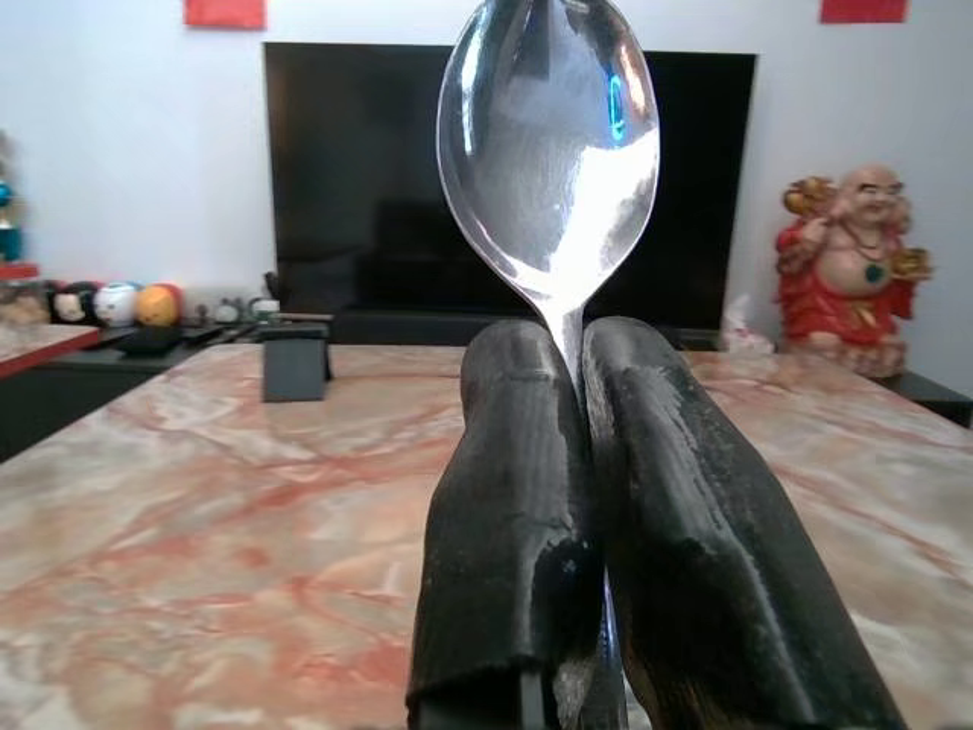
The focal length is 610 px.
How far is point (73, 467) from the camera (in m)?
0.496
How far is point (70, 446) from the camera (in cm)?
53.4
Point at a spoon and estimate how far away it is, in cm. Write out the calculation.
Location: (549, 117)
Opposite edges: (450, 206), (651, 206)
Size in pixels = 651 - 450 = 201 px
Physical size: about 3.7 cm
Distance = focal length * physical size / size in pixels = 610 * 3.7 / 201 = 11.2 cm
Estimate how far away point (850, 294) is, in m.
1.335
